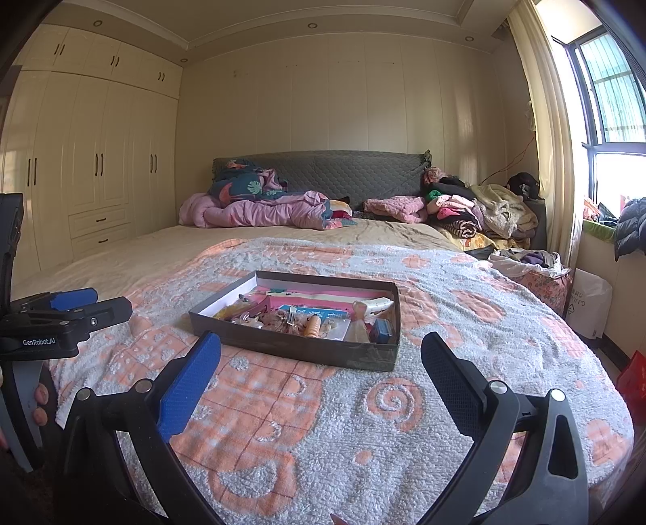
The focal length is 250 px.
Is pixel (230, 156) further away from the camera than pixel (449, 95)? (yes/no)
yes
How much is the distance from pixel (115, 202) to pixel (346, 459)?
2.74 meters
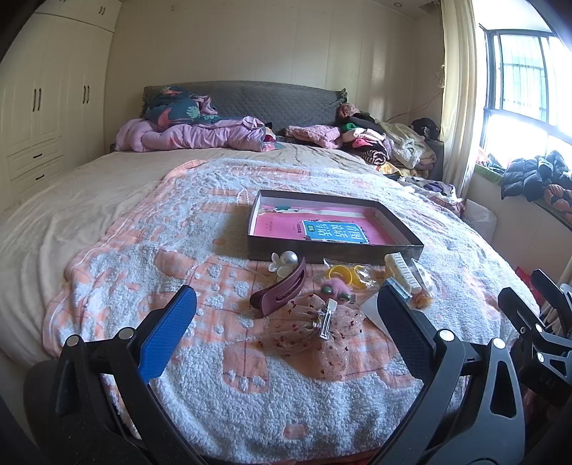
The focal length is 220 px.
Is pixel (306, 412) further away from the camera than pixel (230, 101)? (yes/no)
no
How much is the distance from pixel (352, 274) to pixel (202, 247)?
0.23 meters
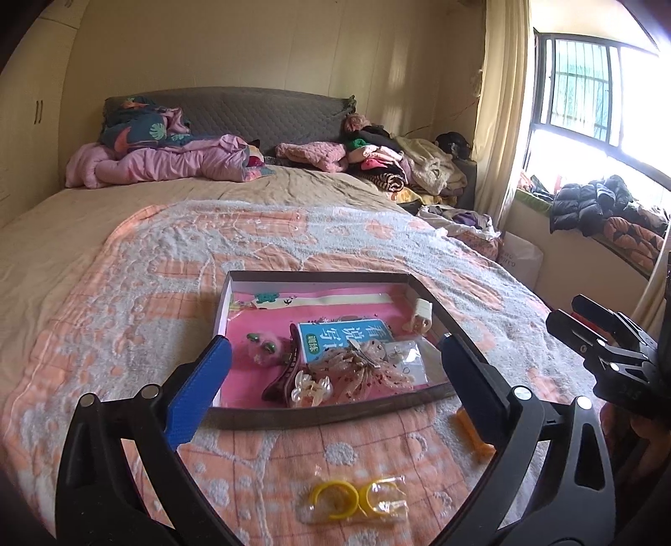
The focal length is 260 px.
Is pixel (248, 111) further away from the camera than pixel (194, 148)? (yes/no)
yes
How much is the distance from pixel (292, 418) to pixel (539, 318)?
0.52 meters
